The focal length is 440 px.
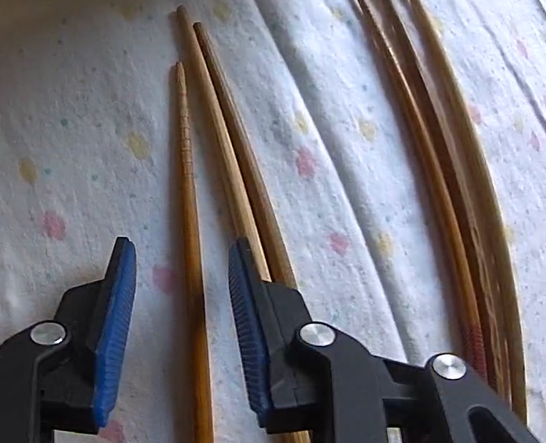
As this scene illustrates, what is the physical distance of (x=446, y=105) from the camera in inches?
6.68

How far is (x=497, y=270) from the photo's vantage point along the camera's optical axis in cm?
17.0

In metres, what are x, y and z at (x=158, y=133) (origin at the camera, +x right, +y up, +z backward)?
(-0.036, 0.028, -0.135)

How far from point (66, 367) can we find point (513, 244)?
179 mm

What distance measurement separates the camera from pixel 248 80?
146 millimetres

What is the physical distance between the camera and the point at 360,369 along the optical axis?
0.258 feet

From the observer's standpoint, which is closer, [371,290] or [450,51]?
[371,290]

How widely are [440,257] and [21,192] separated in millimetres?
151

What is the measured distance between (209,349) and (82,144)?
3.04 inches

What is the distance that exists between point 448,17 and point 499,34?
0.114 ft

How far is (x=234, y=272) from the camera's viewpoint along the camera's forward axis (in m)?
0.12

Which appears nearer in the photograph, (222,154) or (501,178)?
(222,154)

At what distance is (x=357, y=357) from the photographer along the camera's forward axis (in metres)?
0.08

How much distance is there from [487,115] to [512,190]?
0.115 ft

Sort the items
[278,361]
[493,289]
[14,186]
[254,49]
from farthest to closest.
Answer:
[493,289] > [254,49] > [14,186] > [278,361]

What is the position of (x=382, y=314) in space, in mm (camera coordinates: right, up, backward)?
(40, -34, -154)

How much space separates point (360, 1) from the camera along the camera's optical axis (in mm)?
162

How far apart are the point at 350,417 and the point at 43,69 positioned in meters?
0.13

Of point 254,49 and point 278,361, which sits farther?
point 254,49

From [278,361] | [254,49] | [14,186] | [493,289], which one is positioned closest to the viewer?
[278,361]

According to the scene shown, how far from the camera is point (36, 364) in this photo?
69 millimetres

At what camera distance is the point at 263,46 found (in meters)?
0.15

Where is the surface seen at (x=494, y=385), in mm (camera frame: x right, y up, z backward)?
(99, -74, -166)
